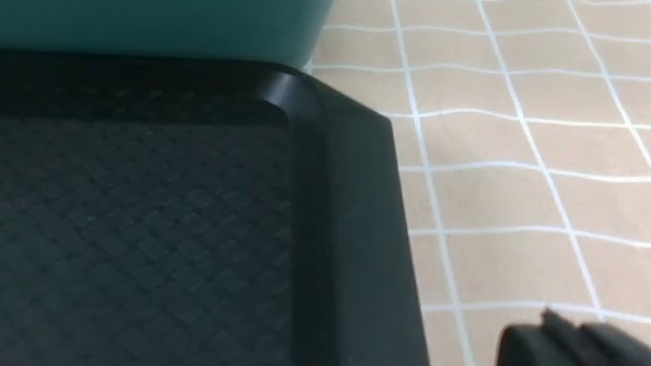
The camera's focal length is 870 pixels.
Less than 690 mm between the lens and point [544, 29]?
=> Yes.
How far from the camera would you say point [333, 14] is in millimeters? Answer in a sentence.
=> From the lens, point [333, 14] is about 495 mm away.
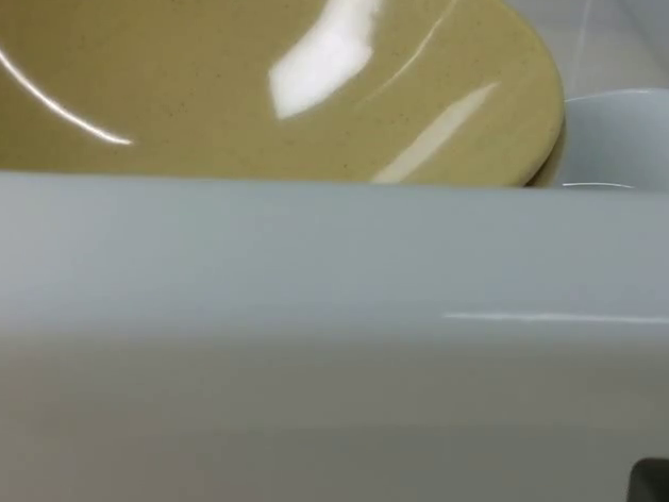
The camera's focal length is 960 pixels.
Less than 240 mm between the lens and point [17, 139]?
=> No.
How far from the camera would you say point [655, 22] is in millimeters? Answer in a sentence.
=> From the lens, point [655, 22] is about 541 mm away.
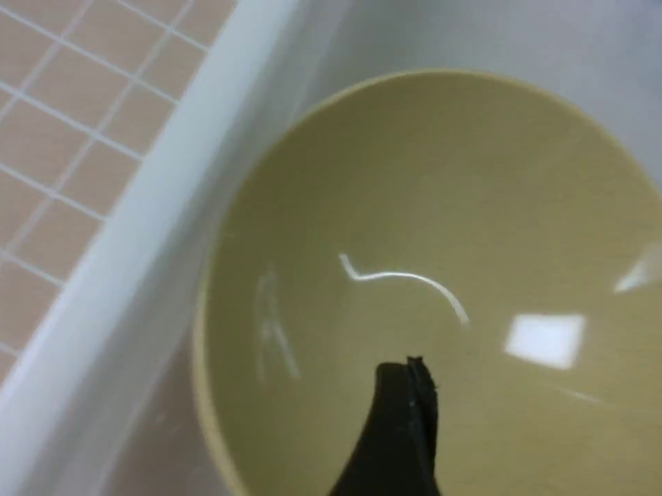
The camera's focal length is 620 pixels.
Less than 700 mm between the lens and point [383, 256]?
=> Yes.
How far from the camera would you say point [315, 198] is in millimeters? Answer in a sentence.
=> From the lens, point [315, 198] is about 306 mm away.
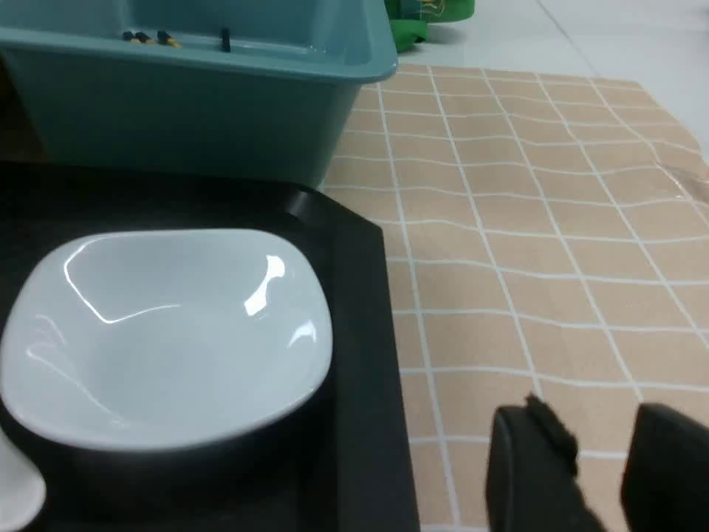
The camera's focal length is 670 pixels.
Less than 500 mm between the lens and point [289, 463]?
=> Yes.
How far from the camera would you say point [246, 89] is in millimeters? Answer in a sentence.
=> From the lens, point [246, 89] is about 356 mm away.
